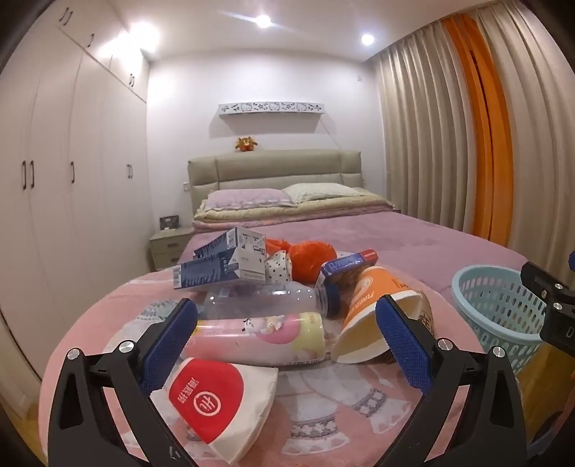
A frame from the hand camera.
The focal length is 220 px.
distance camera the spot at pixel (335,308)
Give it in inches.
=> Approximately 10.2 inches.
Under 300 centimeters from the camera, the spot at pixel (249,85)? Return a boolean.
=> true
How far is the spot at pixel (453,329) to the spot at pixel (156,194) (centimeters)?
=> Looks like 255.6 centimeters.
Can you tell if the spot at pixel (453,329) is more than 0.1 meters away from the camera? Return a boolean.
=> true
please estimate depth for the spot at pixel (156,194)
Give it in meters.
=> Depth: 2.079 meters.
